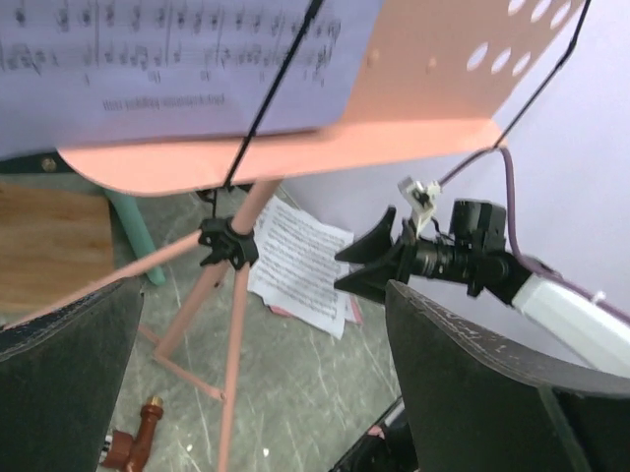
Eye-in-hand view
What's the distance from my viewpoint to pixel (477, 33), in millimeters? Around 299 mm.
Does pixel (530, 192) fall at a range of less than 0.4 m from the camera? No.
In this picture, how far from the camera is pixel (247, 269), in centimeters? Around 39.8 cm.
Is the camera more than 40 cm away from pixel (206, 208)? Yes.
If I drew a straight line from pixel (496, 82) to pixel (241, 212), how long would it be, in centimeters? Around 24.8 cm.
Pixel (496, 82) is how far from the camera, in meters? Around 0.378 m.
